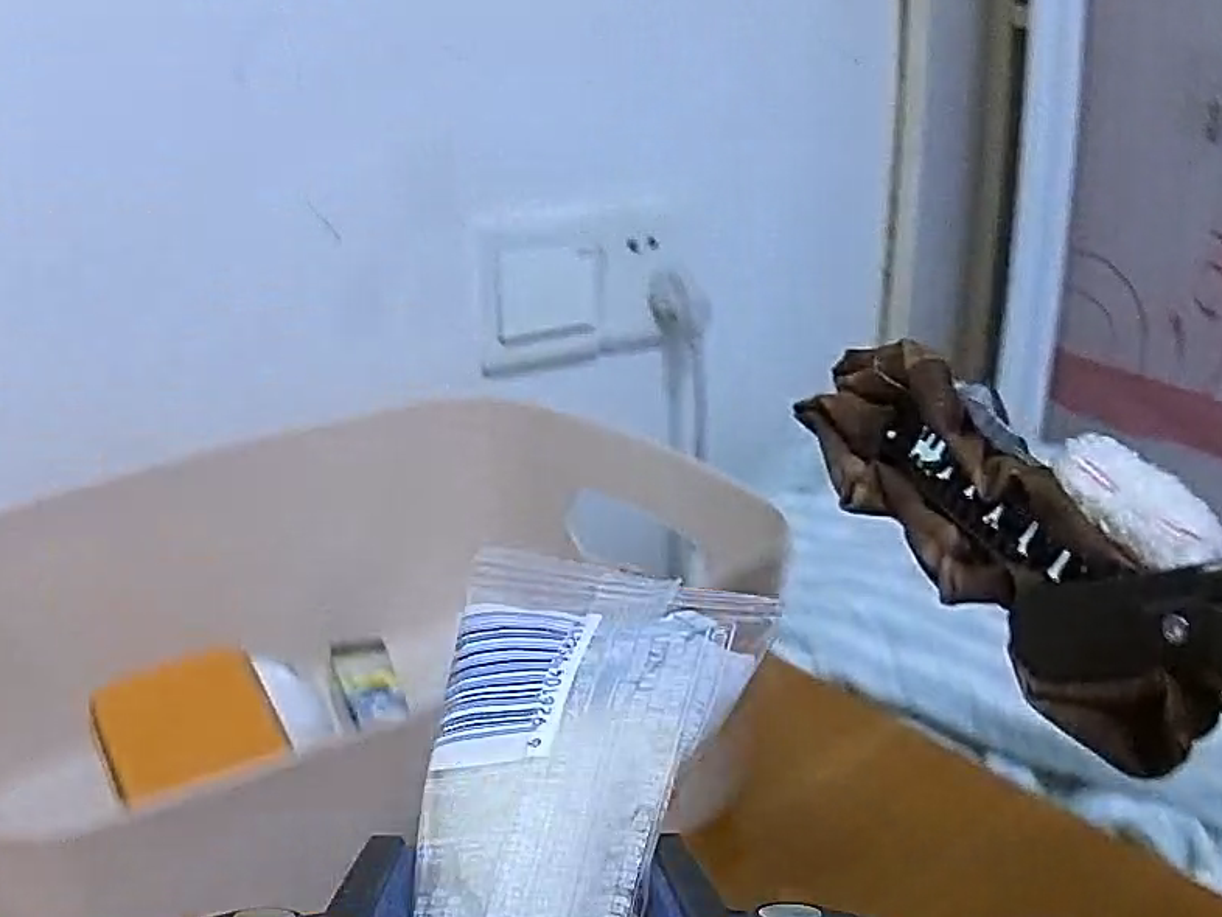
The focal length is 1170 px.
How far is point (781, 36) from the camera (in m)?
0.696
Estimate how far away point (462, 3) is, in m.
0.549
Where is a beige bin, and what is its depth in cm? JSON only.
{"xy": [293, 546], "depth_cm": 48.4}
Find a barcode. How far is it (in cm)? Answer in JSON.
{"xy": [516, 658], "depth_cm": 16.4}
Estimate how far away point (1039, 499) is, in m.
0.224
